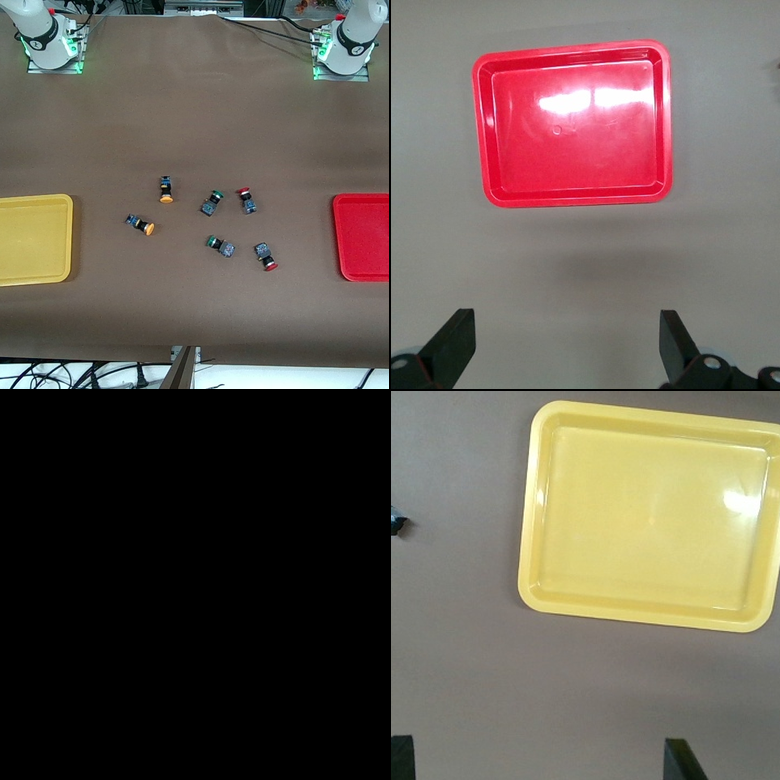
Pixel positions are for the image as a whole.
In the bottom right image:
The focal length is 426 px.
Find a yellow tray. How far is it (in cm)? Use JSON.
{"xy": [656, 514], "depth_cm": 56.1}
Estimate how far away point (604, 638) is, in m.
0.582
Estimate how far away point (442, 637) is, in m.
0.587
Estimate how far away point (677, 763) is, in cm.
12.9
